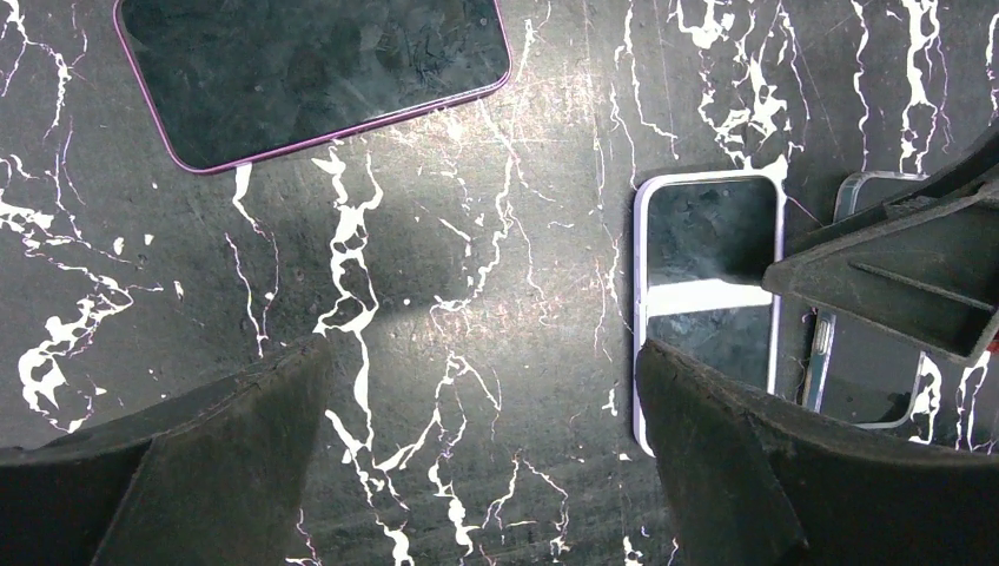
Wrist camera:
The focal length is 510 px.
Is the phone at (269, 76) on the left or right of the gripper as seen in the photo? Left.
How far does the hand have to reach forward to get level with the phone at (269, 76)? 11.5 cm.
